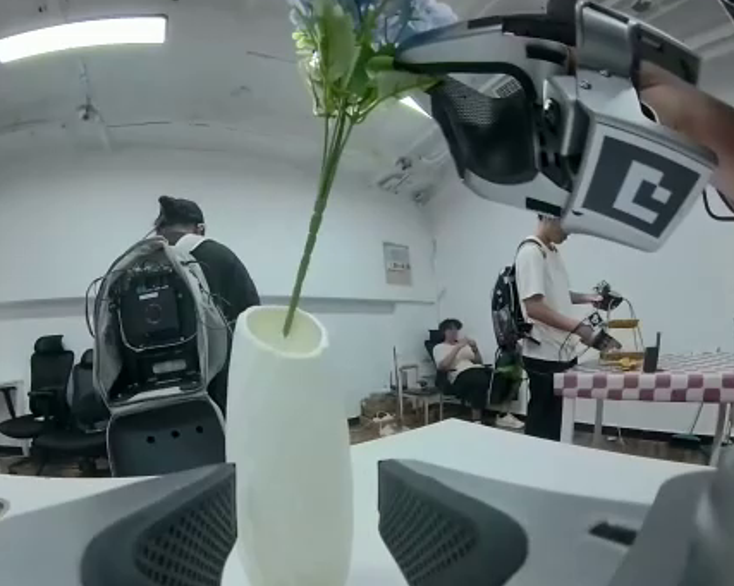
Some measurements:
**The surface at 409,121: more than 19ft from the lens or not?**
Nope

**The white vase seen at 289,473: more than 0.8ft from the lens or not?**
Nope

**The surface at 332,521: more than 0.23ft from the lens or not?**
Yep

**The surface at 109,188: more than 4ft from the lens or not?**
Yep

